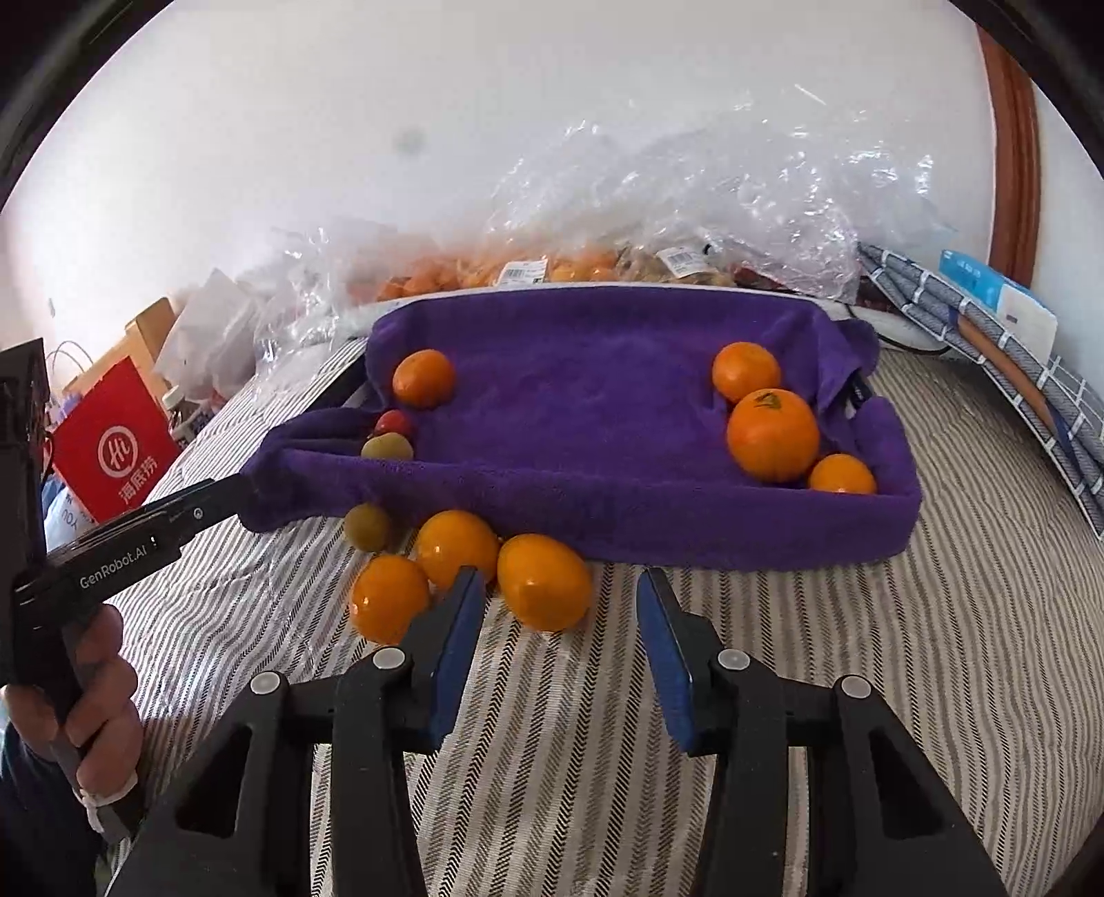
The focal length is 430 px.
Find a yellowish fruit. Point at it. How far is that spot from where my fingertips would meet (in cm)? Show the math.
Where the fingertips would meet: at (564, 586), depth: about 12.9 cm
Yellowish fruit: at (546, 584), depth: about 14.0 cm
Ahead = object depth - fingertip depth = 14.0 - 12.9 = 1.1 cm
Right of the fingertips: about -0.6 cm
Down from the fingertips: about 0.2 cm
Straight-line distance = sqrt(ahead^2 + right^2 + down^2) = sqrt(1.1^2 + (-0.6)^2 + 0.2^2) = 1.3 cm
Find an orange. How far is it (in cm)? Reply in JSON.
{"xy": [772, 434], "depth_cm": 16.0}
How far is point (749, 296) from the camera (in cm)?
27.2
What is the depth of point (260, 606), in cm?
17.0
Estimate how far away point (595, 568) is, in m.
0.172
